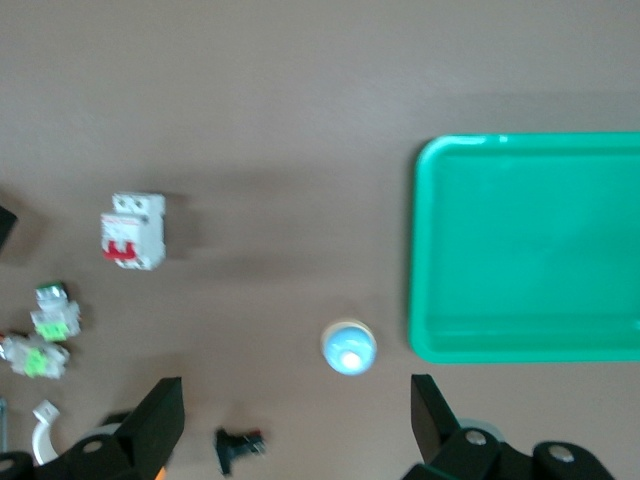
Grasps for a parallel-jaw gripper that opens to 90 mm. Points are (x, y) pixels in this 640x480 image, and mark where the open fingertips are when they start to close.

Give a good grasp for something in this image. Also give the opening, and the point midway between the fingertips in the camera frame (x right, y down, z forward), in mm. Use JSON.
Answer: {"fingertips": [[134, 189], [141, 271]], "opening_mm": 90, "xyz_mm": [-196, -11, 410]}

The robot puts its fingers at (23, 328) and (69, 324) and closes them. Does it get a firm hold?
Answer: No

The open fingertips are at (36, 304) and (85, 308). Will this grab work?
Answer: Yes

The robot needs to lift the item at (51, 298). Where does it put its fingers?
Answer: [[37, 309], [83, 305]]

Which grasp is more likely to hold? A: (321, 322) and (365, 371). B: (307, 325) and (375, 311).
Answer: A

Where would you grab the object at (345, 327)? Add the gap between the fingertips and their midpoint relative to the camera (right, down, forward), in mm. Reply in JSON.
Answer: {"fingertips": [[315, 347], [383, 340]], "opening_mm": 84, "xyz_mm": [33, 126, 475]}

